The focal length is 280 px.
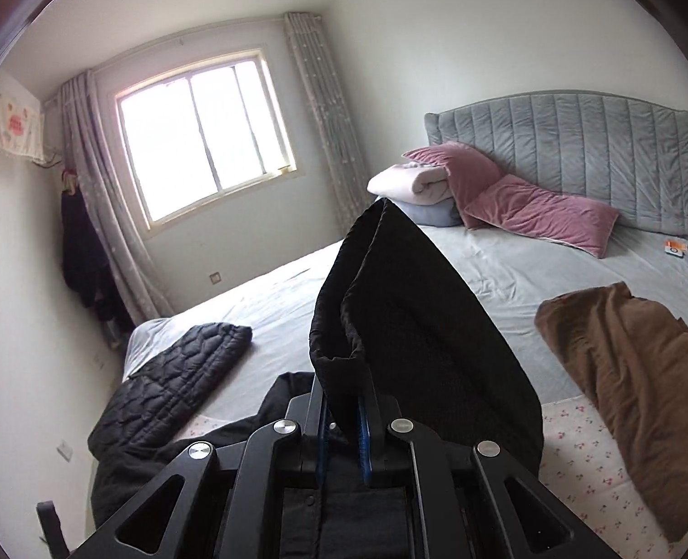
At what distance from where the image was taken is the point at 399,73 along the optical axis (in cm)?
161.8

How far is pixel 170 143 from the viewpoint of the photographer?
5.734 ft

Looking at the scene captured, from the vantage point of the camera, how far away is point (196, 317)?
3.493 ft

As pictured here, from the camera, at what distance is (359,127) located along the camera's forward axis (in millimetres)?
2263

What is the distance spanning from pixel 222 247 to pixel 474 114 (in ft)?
6.55

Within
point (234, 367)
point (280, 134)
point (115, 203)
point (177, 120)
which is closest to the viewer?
point (234, 367)

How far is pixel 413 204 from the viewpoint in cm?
135.9

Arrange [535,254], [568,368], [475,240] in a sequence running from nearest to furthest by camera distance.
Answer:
1. [568,368]
2. [535,254]
3. [475,240]

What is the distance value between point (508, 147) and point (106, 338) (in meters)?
2.85

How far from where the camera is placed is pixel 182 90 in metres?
1.65

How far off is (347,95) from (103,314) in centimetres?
264.7

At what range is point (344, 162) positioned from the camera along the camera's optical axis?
2.25 meters

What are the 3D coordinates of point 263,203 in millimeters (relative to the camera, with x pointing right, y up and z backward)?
(-647, 625, -2154)

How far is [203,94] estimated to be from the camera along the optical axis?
1.76 m

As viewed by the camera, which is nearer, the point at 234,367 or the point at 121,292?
the point at 234,367

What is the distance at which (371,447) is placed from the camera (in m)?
0.06

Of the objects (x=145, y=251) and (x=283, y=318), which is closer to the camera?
(x=283, y=318)

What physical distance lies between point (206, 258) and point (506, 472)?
226.3 cm

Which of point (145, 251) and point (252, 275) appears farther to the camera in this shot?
point (252, 275)

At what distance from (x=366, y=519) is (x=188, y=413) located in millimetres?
474

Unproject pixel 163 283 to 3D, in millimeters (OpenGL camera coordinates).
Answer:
(-1367, -7, -1808)

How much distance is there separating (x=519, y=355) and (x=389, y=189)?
3.806ft

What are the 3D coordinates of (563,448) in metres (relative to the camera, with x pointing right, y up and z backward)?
(0.325, -0.239, -0.256)
